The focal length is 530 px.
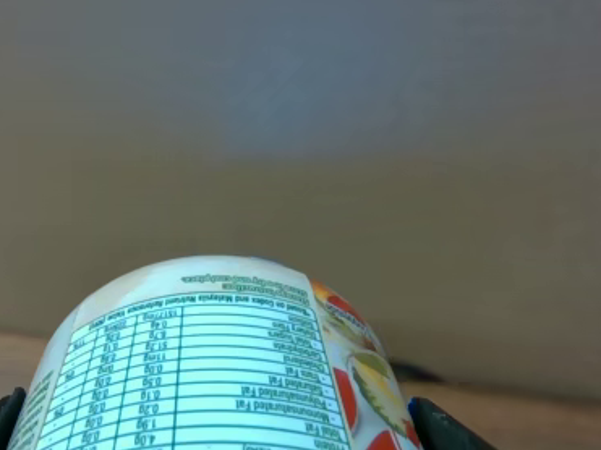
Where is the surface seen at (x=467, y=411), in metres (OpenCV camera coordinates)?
(0.077, 0.088, 0.258)

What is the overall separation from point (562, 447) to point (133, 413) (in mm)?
238

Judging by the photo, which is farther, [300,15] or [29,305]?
[29,305]

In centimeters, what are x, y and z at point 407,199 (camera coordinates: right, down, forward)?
(3.8, -0.9, 20.1)

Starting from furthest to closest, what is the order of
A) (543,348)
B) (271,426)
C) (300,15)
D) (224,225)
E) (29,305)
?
(29,305) > (543,348) > (224,225) > (300,15) > (271,426)

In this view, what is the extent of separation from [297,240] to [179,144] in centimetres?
6.1

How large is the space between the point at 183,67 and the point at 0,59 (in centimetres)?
7.1

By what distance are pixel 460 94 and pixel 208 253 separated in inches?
4.59

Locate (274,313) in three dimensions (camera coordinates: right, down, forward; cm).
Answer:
(-0.4, 1.3, 8.0)

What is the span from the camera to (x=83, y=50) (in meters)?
0.177

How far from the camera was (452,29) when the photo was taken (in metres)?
0.164

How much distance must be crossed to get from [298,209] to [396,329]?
75mm

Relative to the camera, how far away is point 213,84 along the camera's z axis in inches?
7.12

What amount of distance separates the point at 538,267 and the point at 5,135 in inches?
8.52

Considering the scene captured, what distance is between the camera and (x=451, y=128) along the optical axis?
18.3cm

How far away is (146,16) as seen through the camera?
0.168 meters

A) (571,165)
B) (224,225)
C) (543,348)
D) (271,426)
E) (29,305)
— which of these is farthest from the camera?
(29,305)

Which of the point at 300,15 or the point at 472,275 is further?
the point at 472,275

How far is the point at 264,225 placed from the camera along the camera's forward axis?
0.705 feet

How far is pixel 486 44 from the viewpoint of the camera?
0.166 meters

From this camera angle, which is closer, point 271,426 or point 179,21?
point 271,426

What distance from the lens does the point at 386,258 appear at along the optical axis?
0.218 m

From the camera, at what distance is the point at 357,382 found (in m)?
0.077
